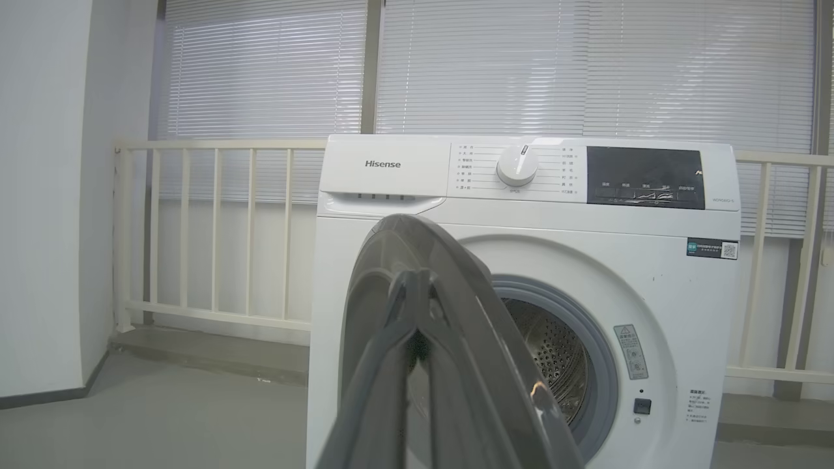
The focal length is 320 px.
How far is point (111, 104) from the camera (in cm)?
136.9
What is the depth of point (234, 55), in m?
1.49
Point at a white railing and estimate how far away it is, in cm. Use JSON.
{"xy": [126, 148], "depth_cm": 146.2}
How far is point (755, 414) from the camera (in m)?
1.21
